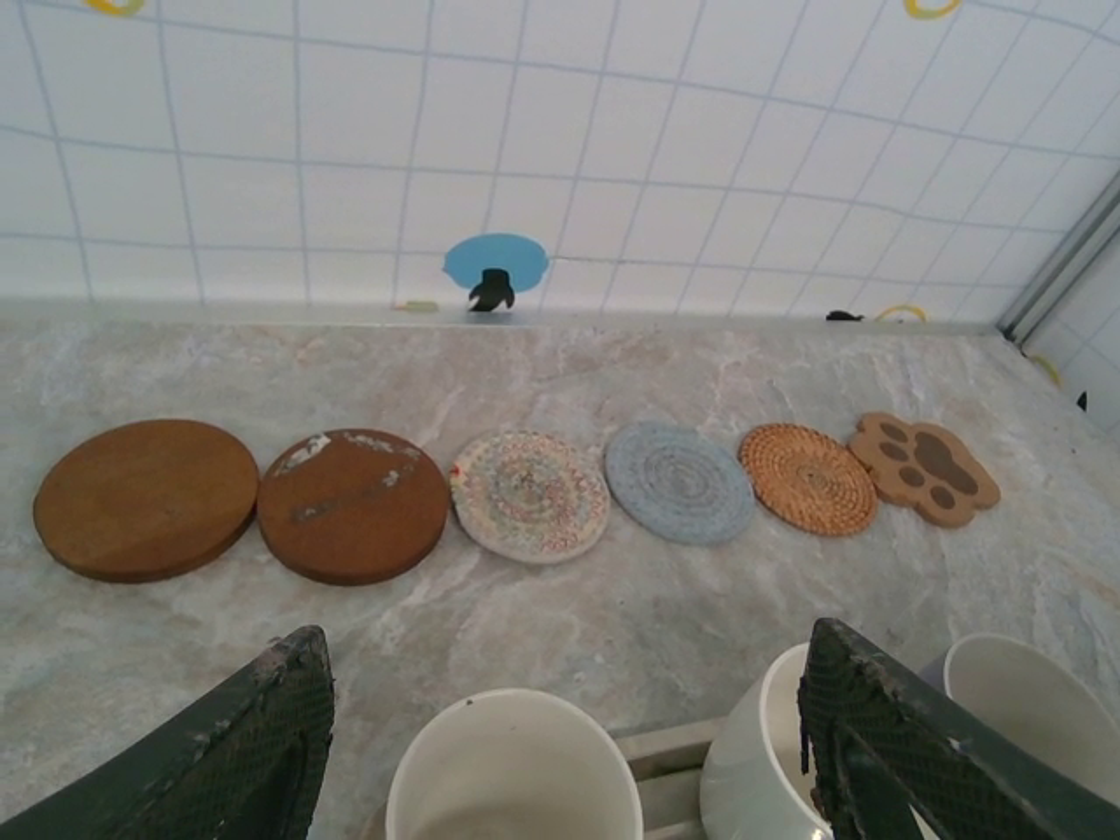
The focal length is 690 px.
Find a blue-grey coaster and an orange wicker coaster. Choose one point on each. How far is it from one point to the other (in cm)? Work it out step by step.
Blue-grey coaster: at (686, 489), depth ≈ 47.5 cm
Orange wicker coaster: at (811, 482), depth ≈ 51.0 cm
Offset across the image ≈ 10.0 cm
Depth offset = 51.0 - 47.5 = 3.5 cm
Distance = sqrt(offset across the image^2 + depth offset^2) = sqrt(10.0^2 + 3.5^2) = 10.6 cm
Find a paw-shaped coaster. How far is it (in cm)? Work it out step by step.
Pixel: (923, 468)
Opposite edges: (854, 435), (995, 503)
Size in pixels = sqrt((995 - 854)^2 + (503 - 435)^2) = 157 px
True size ≈ 11.9 cm
Depth = focal length * true size / size in pixels = 690 * 11.9 / 157 = 52.3 cm
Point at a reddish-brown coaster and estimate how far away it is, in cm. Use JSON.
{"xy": [153, 497], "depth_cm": 37.5}
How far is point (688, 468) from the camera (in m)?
0.49
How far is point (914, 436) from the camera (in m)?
0.57
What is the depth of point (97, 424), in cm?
41.5
